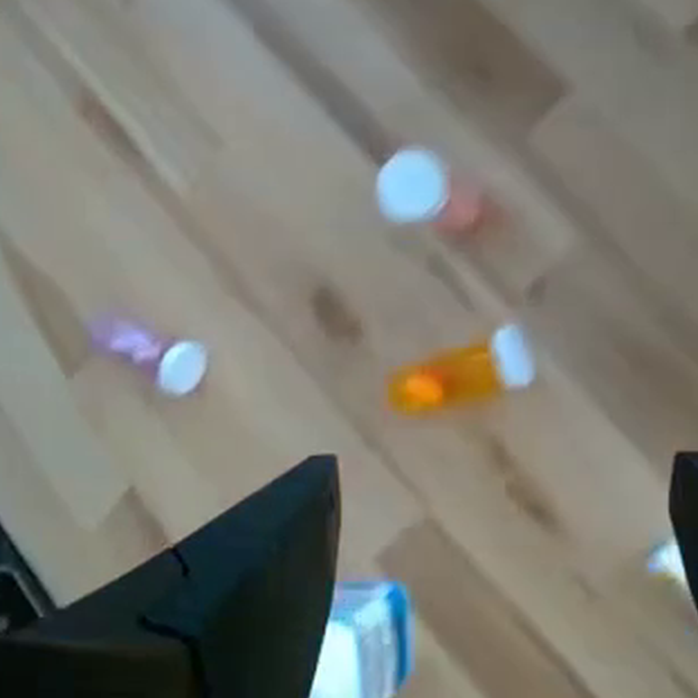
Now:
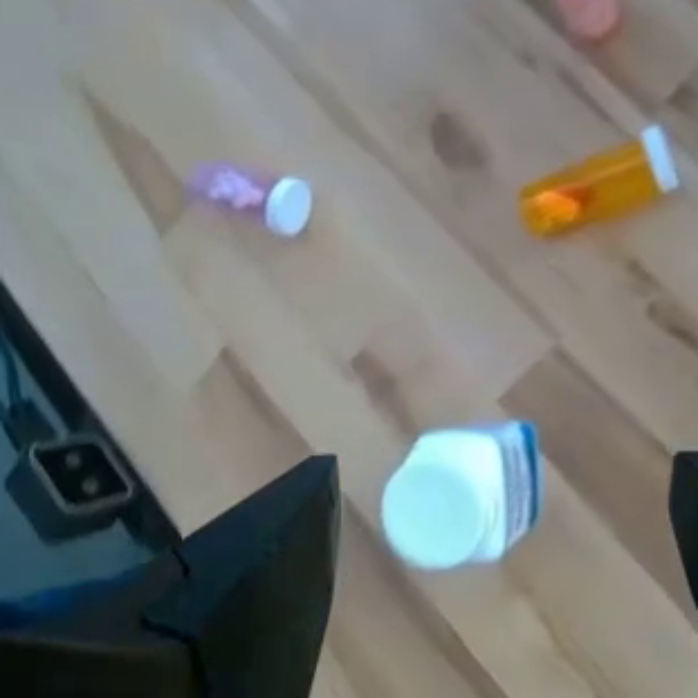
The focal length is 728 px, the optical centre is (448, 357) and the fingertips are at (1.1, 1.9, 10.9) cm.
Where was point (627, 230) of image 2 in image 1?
[489, 412]
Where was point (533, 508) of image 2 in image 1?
[399, 673]
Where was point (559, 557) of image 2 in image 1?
out of view
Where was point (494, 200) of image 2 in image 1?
[369, 373]
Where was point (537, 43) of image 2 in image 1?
[409, 231]
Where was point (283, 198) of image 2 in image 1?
[177, 359]
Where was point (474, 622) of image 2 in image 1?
out of view
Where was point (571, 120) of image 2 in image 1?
[438, 304]
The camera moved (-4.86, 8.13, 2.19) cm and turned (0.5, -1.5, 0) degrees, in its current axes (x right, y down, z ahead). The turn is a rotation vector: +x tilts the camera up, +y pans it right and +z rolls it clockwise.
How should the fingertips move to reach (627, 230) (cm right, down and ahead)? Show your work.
Same point in image 1: (489, 412)
Lens distortion: small
Corrected for the turn = (489, 412) rotated by (-0.5, 1.5, 0) degrees = (508, 419)
Parallax in y = 419 − 230 = 189 px
Pixels from centre = 419 − 357 = 62 px
Depth = (focal length × move down − pixels from centre × move ahead) ÷ parallax = (728 × 8.13 − 62 × 2.19) ÷ 189 = (5918.64 − 135.78) ÷ 189 = 5782.86 ÷ 189 = 30.6 cm
Right of the camera = (x − centre x) × depth ÷ focal length = (627 − 448) × 30.6 ÷ 728 = 7.5 cm
Down from the camera = (y − centre y) × depth ÷ focal length = (230 − 357) × 30.6 ÷ 728 = -5.3 cm
From the fingertips = (right, down, depth) − fingertips = (7.5, -5.3, 30.6) − (1.1, 1.9, 10.9) = (6.4, -7.2, 19.7) cm
If I closed now, would that point be between the fingertips? no
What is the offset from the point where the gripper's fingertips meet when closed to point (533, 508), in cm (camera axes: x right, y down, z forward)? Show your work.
Same point in image 1: (399, 673)
Lens distortion: small
Corrected for the turn = (399, 673) rotated by (-0.5, 1.5, 0) degrees = (418, 680)
Parallax in y = 680 − 508 = 172 px
Pixels from centre = 680 − 357 = 323 px
Depth = (focal length × move down − pixels from centre × move ahead) ÷ parallax = (728 × 8.13 − 323 × 2.19) ÷ 172 = (5918.64 − 707.37) ÷ 172 = 5211.27 ÷ 172 = 30.3 cm
Right of the camera = (x − centre x) × depth ÷ focal length = (533 − 448) × 30.3 ÷ 728 = 3.5 cm
Down from the camera = (y − centre y) × depth ÷ focal length = (508 − 357) × 30.3 ÷ 728 = 6.3 cm
From the fingertips = (right, down, depth) − fingertips = (3.5, 6.3, 30.3) − (1.1, 1.9, 10.9) = (2.4, 4.4, 19.4) cm
If I closed now, would that point be between the fingertips? no
